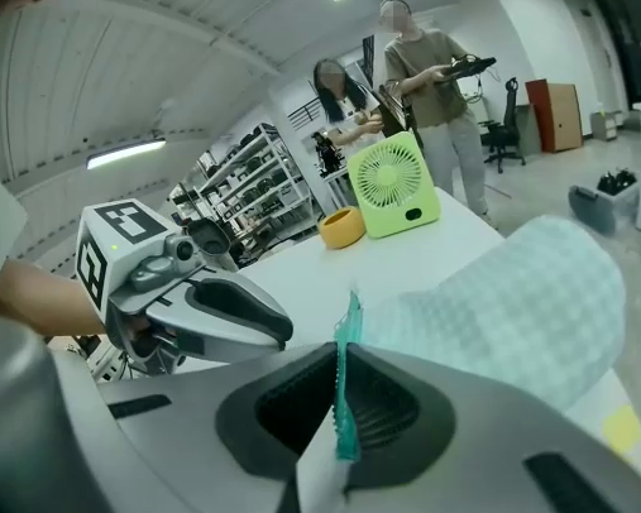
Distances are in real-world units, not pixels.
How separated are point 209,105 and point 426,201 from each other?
3.943 metres

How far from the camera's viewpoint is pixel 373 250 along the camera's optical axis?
1.005 feet

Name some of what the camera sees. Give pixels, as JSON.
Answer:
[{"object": "teal zipper tape", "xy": [353, 322]}]

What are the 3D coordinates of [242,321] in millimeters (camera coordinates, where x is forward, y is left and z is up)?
(141, 61, -50)

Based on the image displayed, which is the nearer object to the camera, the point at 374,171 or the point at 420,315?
the point at 420,315

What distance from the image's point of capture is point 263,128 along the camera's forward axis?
2628mm

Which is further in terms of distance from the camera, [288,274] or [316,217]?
[316,217]

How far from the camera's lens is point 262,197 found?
10.825ft

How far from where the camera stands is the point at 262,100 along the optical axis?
2.775m

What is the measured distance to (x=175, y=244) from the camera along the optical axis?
0.152 m

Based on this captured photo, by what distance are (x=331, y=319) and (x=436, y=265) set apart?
0.465 feet

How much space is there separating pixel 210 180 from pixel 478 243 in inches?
162.00

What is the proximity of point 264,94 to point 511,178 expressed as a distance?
3894mm

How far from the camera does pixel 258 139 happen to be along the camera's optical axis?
8.874 feet

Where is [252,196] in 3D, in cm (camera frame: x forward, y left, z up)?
(347.4, 130.4, 112.7)

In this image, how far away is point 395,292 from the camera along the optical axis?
205mm

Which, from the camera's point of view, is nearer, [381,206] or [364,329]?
[364,329]

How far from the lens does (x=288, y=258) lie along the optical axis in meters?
0.507
